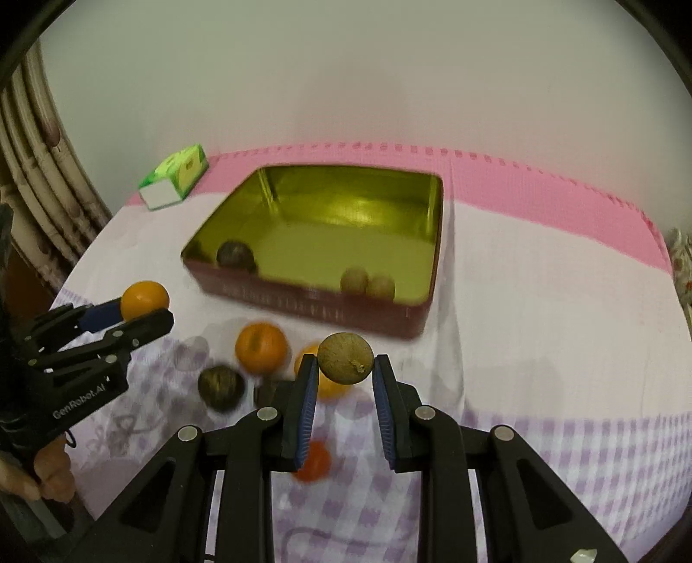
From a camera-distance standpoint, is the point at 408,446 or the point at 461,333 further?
the point at 461,333

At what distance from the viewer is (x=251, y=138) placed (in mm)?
462

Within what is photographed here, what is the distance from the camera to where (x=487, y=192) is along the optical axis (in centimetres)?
31.4

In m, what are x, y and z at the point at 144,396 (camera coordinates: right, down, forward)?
(-0.198, 0.102, 0.195)

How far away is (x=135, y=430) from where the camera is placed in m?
0.175

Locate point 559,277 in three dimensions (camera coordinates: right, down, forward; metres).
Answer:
(0.236, -0.018, 0.222)

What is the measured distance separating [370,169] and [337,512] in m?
0.328

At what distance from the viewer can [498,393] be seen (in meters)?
0.171

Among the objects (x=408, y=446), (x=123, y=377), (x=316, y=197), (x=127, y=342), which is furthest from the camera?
(x=316, y=197)

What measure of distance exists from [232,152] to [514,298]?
0.590 m

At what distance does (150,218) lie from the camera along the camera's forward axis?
0.392m

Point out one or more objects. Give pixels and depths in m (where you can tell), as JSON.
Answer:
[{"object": "checked cloth", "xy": [562, 454]}, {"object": "small brown fruit", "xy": [346, 357], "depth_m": 0.112}]

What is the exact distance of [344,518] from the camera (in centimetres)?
13.3

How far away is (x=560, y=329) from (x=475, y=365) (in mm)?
105

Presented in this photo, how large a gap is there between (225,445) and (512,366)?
208mm

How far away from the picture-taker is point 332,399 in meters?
0.187

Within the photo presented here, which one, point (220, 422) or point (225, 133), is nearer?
point (220, 422)

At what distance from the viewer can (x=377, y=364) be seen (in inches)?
4.35
